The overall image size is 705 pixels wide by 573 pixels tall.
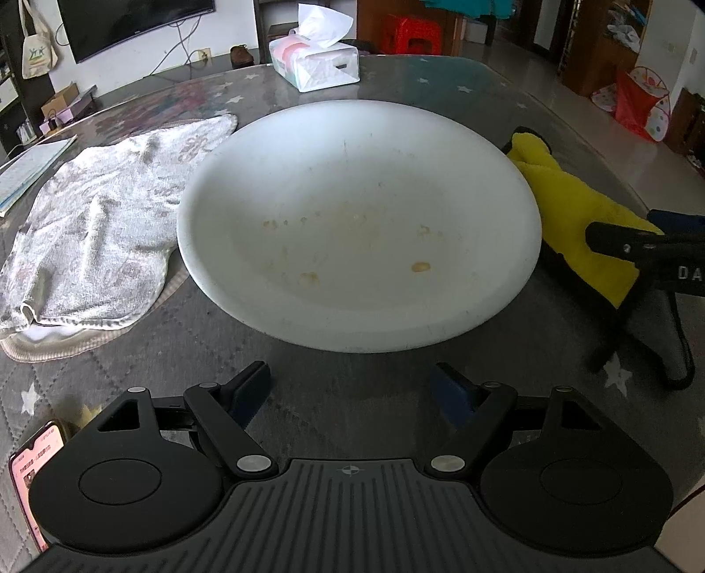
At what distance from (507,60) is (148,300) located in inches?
161.35

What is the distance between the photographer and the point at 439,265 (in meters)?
0.200

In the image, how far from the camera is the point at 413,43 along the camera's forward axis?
5.334 feet

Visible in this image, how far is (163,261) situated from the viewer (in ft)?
0.661

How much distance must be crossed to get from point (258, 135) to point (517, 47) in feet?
16.632

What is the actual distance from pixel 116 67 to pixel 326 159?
2466 mm

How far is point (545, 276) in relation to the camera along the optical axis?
202 millimetres

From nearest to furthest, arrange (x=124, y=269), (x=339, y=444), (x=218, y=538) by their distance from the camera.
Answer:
1. (x=218, y=538)
2. (x=339, y=444)
3. (x=124, y=269)

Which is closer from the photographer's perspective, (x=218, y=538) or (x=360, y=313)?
(x=218, y=538)

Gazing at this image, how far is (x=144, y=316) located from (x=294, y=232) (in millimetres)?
116

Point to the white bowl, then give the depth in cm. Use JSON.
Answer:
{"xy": [359, 221], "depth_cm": 22.3}

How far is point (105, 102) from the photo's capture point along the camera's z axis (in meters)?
1.447

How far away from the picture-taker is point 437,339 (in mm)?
133

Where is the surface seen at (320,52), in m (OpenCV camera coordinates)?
(-0.036, -0.287, 0.324)

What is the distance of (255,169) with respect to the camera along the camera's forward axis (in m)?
0.223

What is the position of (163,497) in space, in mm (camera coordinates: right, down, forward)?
(-34, 38, 44)

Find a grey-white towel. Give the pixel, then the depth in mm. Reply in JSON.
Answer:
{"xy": [102, 234], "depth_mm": 227}

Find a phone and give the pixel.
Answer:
(31, 472)

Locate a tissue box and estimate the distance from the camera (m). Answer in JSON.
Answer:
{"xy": [317, 62], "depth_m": 0.335}

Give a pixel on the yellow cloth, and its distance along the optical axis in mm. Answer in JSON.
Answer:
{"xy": [569, 203], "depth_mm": 184}

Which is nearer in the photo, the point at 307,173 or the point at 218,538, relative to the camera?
the point at 218,538

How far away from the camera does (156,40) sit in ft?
4.662
